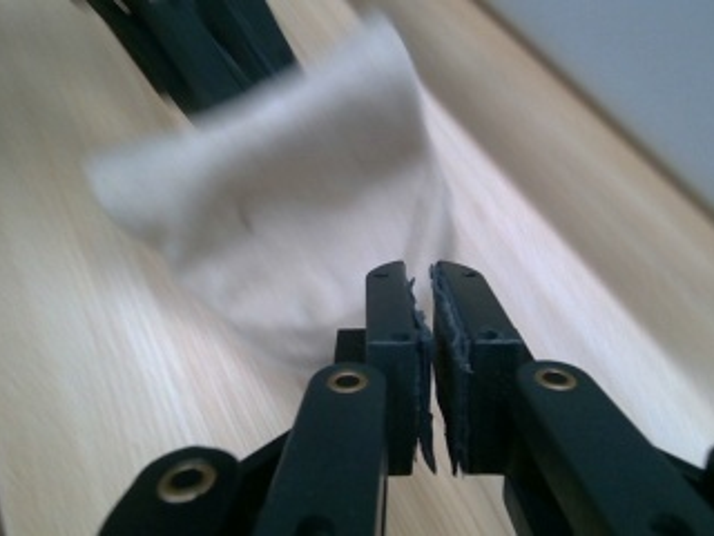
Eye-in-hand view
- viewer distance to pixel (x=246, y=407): 13.7 centimeters.
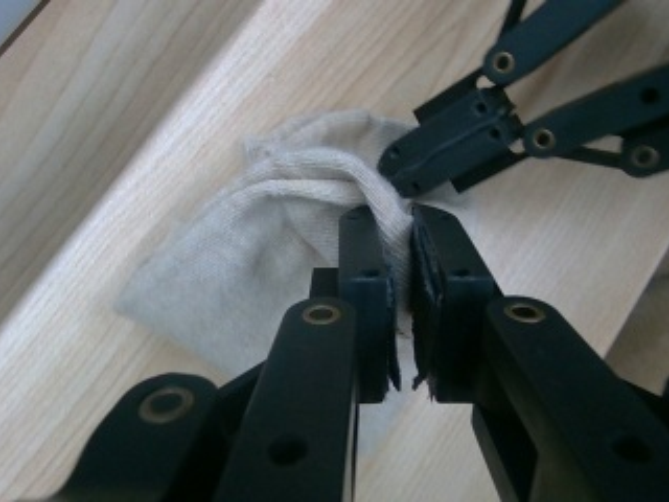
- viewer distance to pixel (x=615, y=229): 16.9 centimeters.
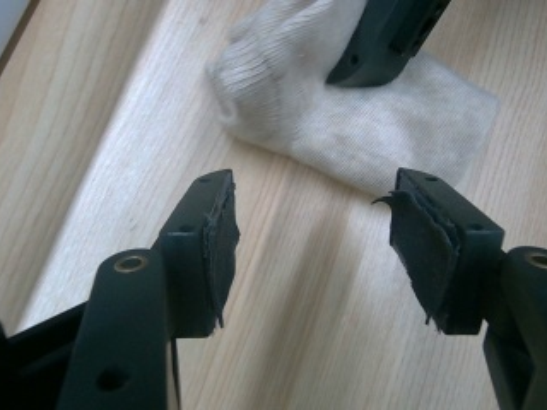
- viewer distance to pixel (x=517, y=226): 13.1 centimeters.
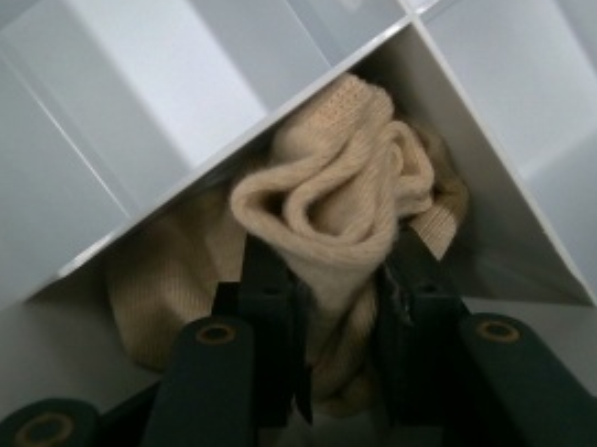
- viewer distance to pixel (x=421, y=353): 7.4 centimeters.
